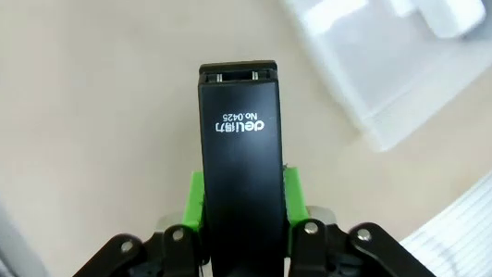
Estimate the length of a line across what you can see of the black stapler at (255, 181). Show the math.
Actual span: about 2.9 cm
Opposite edges: (205, 185), (283, 180)
Span in pixels = sqrt((283 - 205)^2 + (185 - 180)^2) = 78 px
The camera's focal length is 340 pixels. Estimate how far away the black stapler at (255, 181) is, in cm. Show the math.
Distance from the camera = focal length * actual span / span in pixels = 340 * 2.9 / 78 = 12.6 cm
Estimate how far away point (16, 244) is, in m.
1.204
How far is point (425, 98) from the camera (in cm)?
32.0
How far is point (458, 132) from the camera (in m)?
0.375
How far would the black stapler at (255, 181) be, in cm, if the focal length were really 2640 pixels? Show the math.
Distance from the camera = focal length * actual span / span in pixels = 2640 * 2.9 / 78 = 98.2 cm
